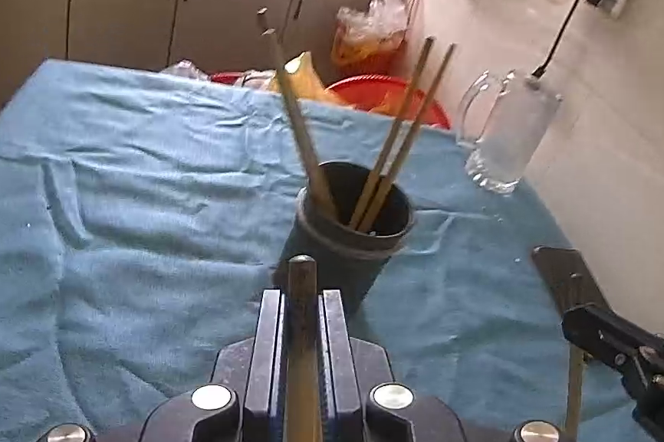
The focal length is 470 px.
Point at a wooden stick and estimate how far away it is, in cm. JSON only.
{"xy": [405, 102], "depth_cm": 35.4}
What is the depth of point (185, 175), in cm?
45.8
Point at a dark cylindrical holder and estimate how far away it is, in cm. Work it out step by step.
Position in the image: (350, 258)
Opposite edges: (294, 218), (396, 251)
Size in pixels = √((396 - 294)² + (251 - 218)²) = 107 px
Real size ≈ 7.3 cm
Depth = focal length · real size / size in pixels = 470 · 7.3 / 107 = 32.1 cm
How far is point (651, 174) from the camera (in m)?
0.54
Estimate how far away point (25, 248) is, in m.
0.33
